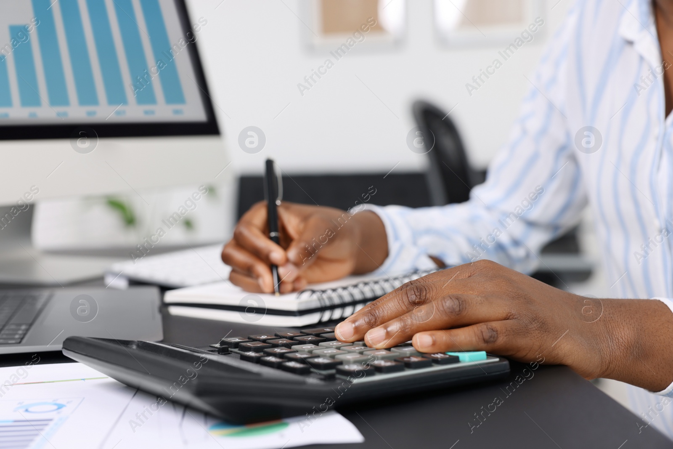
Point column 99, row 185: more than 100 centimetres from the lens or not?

No.

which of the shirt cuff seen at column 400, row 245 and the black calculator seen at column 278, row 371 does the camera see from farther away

The shirt cuff.

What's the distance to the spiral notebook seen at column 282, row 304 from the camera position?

56.9 centimetres.

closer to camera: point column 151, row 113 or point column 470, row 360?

Point column 470, row 360.

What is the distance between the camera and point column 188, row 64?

82.1 centimetres.

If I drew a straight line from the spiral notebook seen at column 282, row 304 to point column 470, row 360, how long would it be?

16.3 centimetres.

